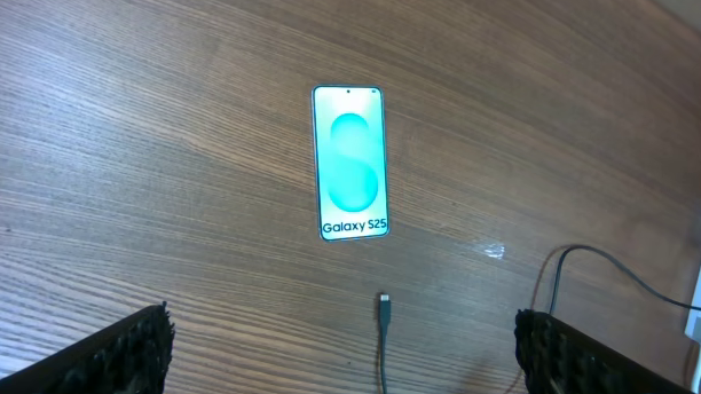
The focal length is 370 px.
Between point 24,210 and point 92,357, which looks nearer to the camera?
point 92,357

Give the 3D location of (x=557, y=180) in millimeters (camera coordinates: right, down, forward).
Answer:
(247, -20, 441)

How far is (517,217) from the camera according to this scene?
0.424 m

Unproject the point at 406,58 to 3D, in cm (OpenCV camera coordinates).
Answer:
(5.7, -14.1, 37.9)

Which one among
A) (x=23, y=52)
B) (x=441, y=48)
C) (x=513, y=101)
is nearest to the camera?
(x=23, y=52)

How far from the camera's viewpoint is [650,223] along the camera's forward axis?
19.31 inches

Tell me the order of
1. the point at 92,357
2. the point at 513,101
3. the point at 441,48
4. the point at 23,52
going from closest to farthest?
the point at 92,357, the point at 23,52, the point at 441,48, the point at 513,101

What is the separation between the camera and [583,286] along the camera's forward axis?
456mm

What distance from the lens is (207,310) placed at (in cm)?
32.5

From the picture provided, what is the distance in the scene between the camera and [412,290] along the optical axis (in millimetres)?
385

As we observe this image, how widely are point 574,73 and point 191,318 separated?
1.634 ft

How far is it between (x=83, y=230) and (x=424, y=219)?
30.6cm

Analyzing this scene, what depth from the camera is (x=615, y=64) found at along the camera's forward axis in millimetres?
467

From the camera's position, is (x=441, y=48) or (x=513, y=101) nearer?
(x=441, y=48)

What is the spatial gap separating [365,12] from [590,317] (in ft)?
1.476

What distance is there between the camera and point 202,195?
1.055 feet

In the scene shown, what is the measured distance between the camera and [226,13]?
32.5 cm

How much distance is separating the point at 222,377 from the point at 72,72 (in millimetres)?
283

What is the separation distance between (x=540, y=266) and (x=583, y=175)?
0.126 metres

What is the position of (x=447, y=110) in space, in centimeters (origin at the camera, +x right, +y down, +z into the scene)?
(10.3, -9.2, 39.4)

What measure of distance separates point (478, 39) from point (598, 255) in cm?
30.7

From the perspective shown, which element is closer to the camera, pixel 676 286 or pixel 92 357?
pixel 92 357

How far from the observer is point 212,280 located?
326 millimetres
